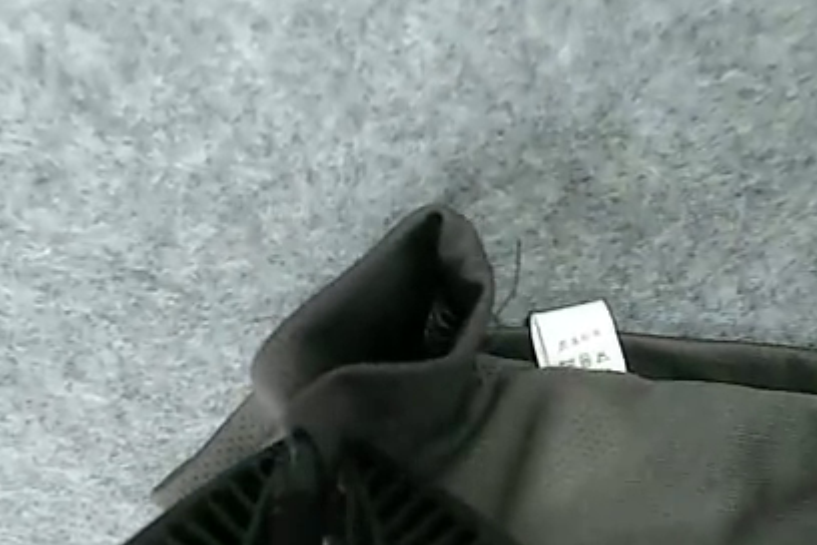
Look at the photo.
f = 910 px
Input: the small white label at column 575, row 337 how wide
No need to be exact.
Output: ~1 cm.
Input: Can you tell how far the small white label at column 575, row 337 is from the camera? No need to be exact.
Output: ~16 cm.
